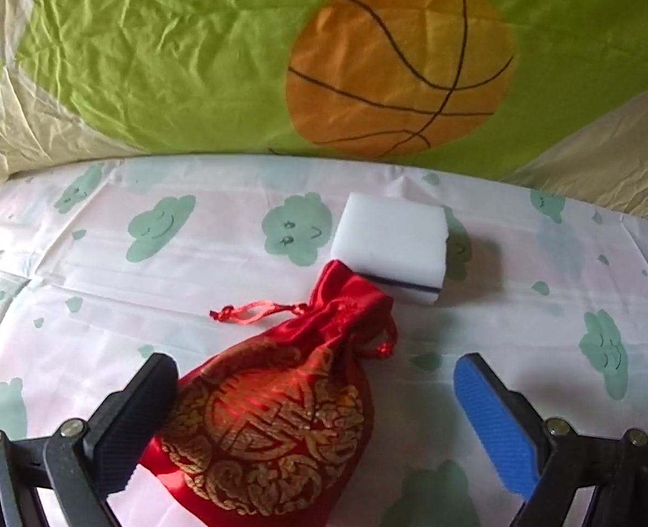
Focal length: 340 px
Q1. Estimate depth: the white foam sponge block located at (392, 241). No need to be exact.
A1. Depth: 16 centimeters.

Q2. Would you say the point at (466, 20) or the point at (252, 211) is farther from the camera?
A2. I'd go with the point at (252, 211).

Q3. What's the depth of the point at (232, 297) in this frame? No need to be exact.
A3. Approximately 17 centimeters.

